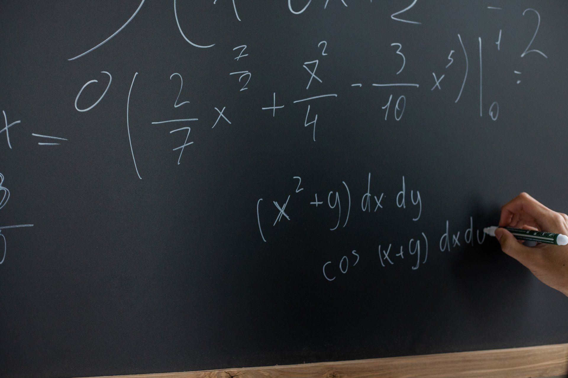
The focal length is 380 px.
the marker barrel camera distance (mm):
596
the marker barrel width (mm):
15
